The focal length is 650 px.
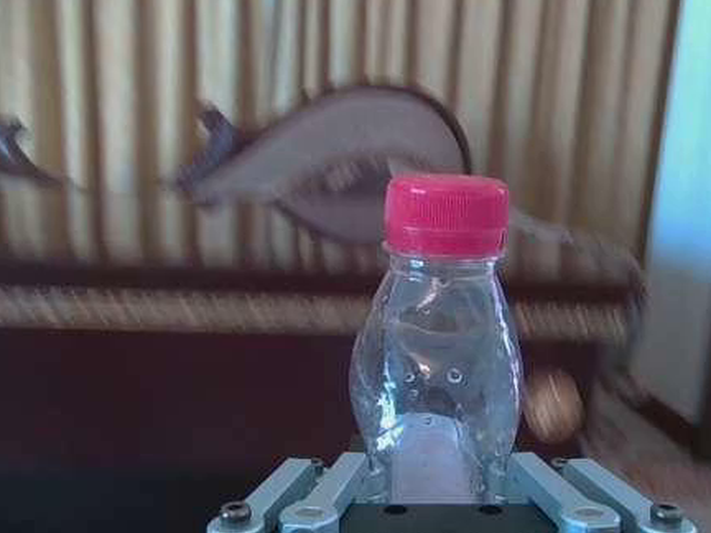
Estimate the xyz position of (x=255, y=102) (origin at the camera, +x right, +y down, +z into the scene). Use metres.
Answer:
(-0.368, -0.610, 2.468)

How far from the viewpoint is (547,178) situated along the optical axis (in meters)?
2.622

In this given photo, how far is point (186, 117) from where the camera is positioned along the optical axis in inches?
97.24

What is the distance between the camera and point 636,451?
1911mm

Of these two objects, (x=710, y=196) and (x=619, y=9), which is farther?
(x=619, y=9)

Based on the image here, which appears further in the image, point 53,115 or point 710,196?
point 53,115

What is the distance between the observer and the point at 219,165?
1.990 m

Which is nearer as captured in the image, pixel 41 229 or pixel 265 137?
pixel 41 229

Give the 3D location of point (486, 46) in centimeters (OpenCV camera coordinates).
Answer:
(51.0, -85.1, 251.3)

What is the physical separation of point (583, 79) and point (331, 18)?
101.8 cm

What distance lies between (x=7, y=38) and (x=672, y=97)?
2328 millimetres

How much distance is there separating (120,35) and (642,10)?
1993 mm

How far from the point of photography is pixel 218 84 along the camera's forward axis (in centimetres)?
242.8

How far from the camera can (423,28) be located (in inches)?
98.84

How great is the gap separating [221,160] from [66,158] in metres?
0.813

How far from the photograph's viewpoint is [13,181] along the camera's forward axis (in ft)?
6.165

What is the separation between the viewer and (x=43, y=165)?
245.3 cm

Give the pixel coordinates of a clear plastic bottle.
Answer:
[432,354]
